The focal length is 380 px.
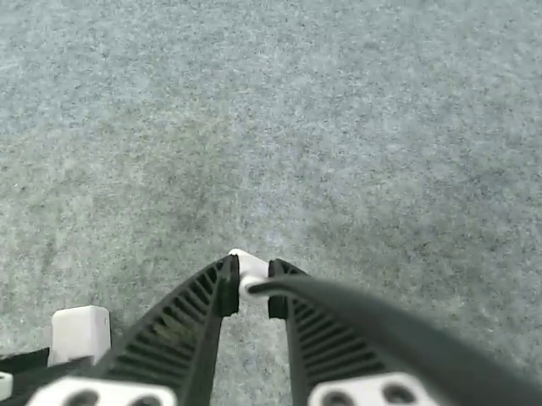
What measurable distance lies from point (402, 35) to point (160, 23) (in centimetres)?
18.8

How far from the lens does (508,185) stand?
232 millimetres

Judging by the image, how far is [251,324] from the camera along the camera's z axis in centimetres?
21.9

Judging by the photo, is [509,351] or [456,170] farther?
[456,170]

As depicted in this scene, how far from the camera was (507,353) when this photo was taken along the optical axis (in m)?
0.201

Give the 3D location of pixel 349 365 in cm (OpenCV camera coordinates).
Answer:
(1.7, 3.5, 8.0)

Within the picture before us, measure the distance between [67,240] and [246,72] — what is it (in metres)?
0.170

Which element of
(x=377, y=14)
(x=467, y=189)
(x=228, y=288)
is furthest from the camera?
(x=377, y=14)

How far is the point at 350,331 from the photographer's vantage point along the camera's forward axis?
3.49 inches

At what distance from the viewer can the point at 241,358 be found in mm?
213

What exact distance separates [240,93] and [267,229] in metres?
0.105

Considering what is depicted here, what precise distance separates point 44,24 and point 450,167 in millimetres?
340

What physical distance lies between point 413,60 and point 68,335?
278 mm

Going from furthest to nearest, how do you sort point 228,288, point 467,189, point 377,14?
point 377,14
point 467,189
point 228,288

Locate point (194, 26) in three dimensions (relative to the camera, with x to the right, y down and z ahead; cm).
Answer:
(-5.8, -13.8, 30.6)

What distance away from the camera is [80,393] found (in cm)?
7.4

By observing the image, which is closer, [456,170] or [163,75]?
[456,170]

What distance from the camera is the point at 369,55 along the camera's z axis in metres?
0.278

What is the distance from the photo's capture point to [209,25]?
12.01 inches

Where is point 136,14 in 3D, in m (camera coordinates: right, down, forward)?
(-0.108, -0.153, 0.318)

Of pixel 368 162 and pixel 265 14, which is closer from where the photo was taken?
pixel 368 162

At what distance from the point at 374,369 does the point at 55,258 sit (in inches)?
9.09

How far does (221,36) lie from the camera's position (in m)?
0.300
